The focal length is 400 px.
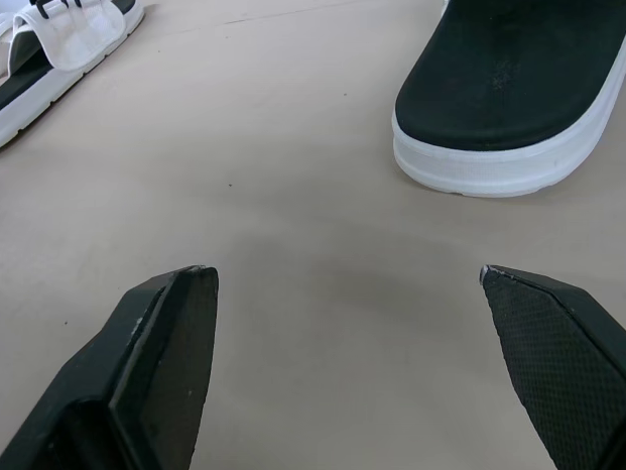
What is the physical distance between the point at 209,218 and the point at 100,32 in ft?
1.016

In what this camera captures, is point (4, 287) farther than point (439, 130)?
Yes

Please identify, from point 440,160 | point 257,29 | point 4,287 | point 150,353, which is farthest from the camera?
point 257,29

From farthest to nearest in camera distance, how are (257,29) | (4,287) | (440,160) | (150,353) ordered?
(257,29)
(4,287)
(440,160)
(150,353)

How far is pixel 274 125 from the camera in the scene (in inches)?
8.44

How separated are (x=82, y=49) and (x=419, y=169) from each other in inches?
14.23

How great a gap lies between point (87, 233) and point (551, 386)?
21.3cm

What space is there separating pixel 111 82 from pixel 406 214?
29.5 cm

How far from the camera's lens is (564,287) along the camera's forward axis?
0.075m

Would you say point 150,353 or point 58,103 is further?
point 58,103

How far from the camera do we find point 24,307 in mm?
187

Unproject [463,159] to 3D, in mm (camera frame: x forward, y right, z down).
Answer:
(143, 54, -27)

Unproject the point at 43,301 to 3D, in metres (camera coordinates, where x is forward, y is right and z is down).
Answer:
(0.185, -0.128, 0.031)

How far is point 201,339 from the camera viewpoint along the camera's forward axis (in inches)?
3.28

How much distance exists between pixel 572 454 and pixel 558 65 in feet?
0.465

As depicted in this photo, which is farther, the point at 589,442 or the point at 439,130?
the point at 439,130

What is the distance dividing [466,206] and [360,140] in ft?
0.200

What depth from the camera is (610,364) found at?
58 mm

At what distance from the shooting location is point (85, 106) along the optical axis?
31.5 cm

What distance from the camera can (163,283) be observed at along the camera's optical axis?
7.6cm

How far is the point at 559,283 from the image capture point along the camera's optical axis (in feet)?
0.255

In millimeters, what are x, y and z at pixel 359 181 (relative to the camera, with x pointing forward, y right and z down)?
(168, 19, -23)

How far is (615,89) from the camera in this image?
0.142 metres
